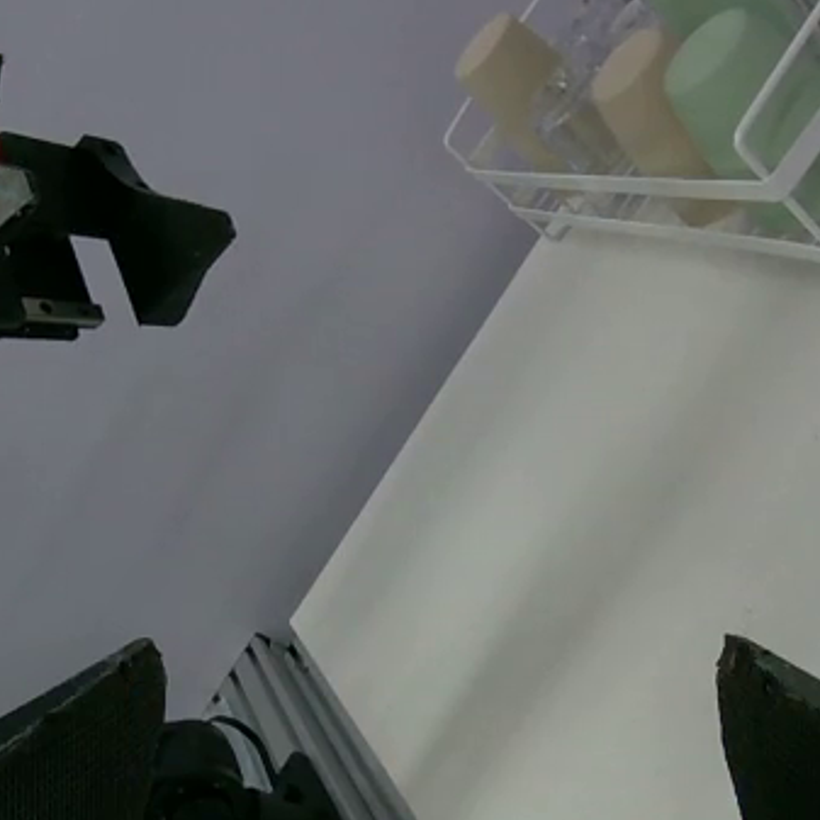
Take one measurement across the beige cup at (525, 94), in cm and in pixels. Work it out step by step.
True size: about 6.5 cm
Endpoints: (496, 124), (560, 61)
Size in the image = sqrt((560 - 496)^2 + (124 - 61)^2) = 90 px
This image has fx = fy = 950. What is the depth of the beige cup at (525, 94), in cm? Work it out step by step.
Depth = focal length * true size / size in the image = 950 * 6.5 / 90 = 68.6 cm
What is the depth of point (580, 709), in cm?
54.3
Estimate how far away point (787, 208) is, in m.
0.504
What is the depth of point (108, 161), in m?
0.454
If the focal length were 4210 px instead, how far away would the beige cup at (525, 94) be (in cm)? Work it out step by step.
Depth = focal length * true size / size in the image = 4210 * 6.5 / 90 = 304.1 cm
